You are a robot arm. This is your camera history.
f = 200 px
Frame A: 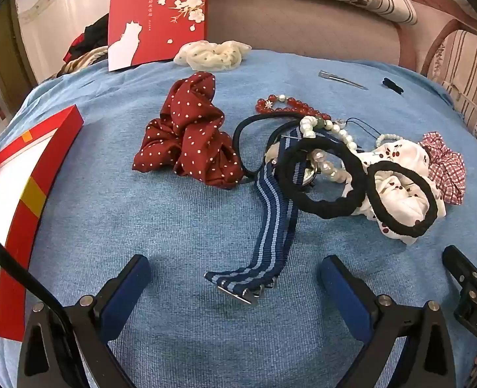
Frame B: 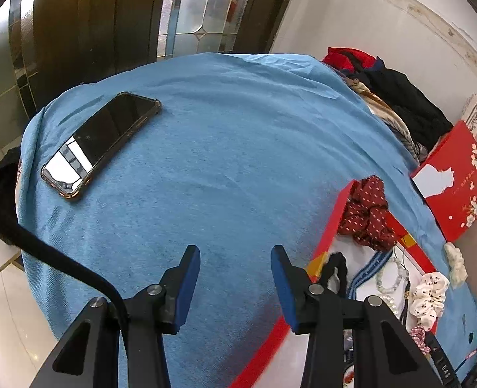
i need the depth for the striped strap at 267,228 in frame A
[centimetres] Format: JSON {"result_cm": 11.2}
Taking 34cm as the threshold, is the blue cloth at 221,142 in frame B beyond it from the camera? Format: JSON {"result": false}
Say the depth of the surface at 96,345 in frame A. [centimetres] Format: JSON {"result_cm": 3.7}
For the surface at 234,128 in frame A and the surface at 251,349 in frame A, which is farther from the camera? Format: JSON {"result": "surface at 234,128 in frame A"}
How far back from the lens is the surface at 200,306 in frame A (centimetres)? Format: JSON {"result_cm": 8.9}
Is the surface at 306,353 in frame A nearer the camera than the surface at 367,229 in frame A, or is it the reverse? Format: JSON {"result": "surface at 306,353 in frame A"}
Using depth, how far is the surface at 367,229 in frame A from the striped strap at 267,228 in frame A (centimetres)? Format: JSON {"result_cm": 7.0}
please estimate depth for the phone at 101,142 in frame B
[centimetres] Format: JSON {"result_cm": 17.7}
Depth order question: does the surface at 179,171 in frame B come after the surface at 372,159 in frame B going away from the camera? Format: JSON {"result": false}
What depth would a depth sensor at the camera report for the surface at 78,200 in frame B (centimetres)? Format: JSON {"result_cm": 14.7}
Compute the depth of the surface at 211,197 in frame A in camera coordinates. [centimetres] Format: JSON {"result_cm": 13.0}
